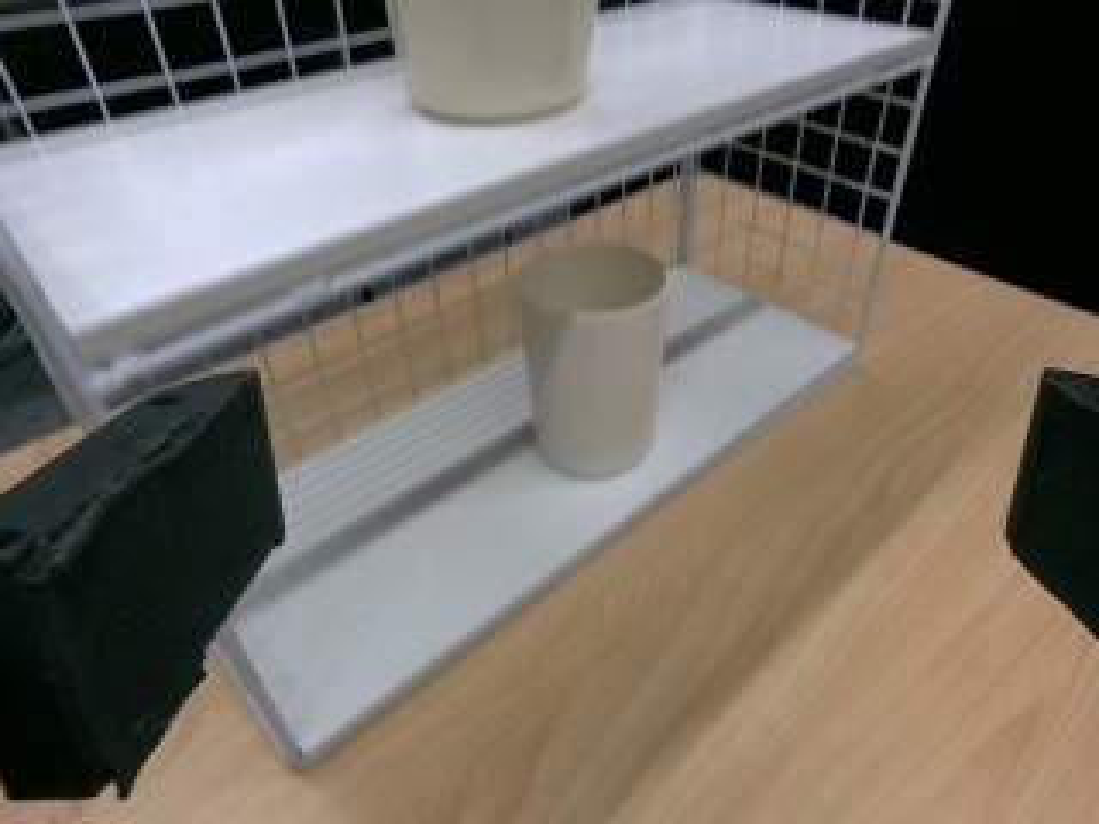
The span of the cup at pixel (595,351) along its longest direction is 117 millimeters.
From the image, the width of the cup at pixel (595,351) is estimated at 64 millimeters.
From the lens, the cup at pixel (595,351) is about 336 millimeters away.
